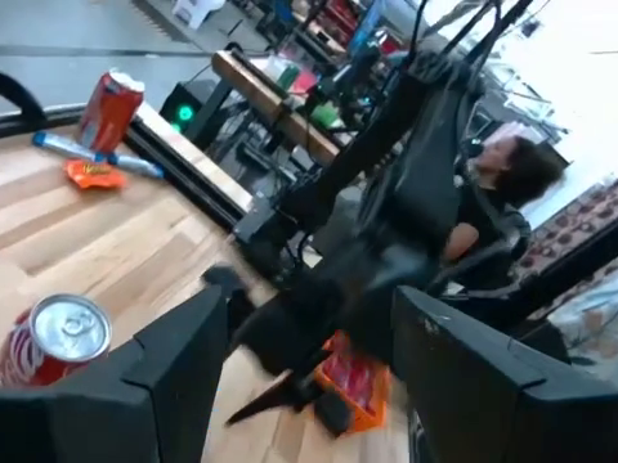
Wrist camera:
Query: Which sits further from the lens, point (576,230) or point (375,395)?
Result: Point (576,230).
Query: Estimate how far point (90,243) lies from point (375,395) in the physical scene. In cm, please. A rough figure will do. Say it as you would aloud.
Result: Forty-four centimetres.
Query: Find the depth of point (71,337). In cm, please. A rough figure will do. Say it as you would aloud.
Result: Twenty-six centimetres.
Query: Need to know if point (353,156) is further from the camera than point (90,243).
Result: Yes.
